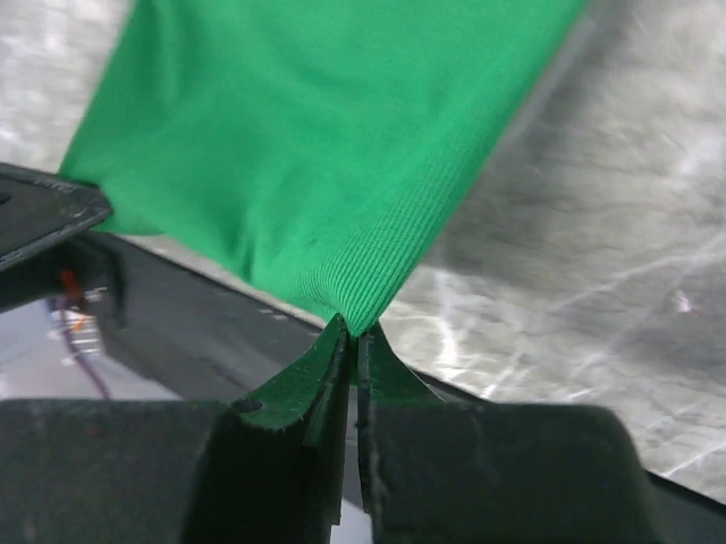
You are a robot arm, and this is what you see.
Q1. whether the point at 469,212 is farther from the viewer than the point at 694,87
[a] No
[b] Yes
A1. b

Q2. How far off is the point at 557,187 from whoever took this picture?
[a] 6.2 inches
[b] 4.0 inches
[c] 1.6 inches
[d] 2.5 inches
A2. a

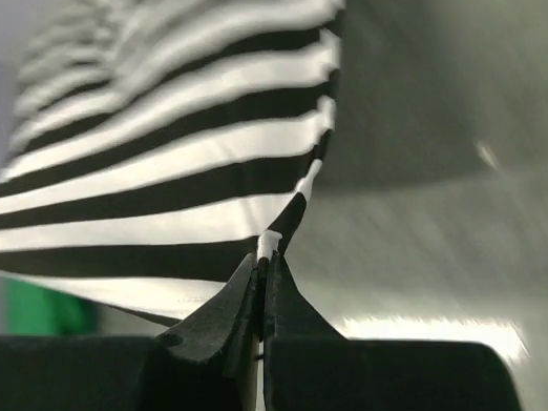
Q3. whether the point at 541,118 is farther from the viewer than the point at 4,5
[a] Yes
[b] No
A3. b

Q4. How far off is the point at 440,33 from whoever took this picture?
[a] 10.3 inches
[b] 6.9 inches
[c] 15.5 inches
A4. a

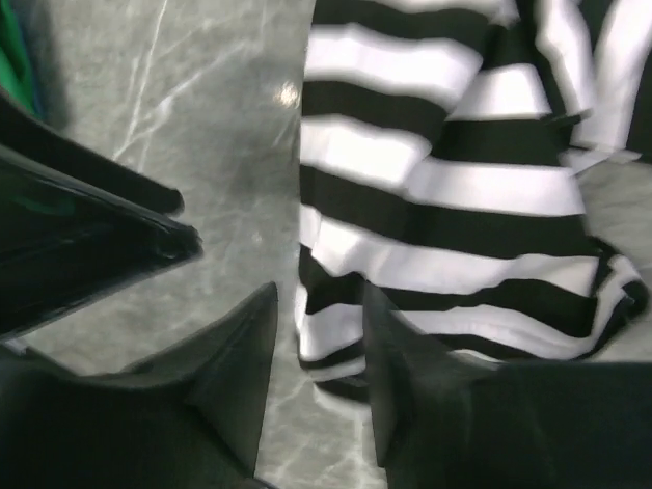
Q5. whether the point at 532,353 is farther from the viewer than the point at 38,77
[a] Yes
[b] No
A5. b

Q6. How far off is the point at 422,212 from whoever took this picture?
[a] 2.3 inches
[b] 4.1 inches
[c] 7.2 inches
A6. c

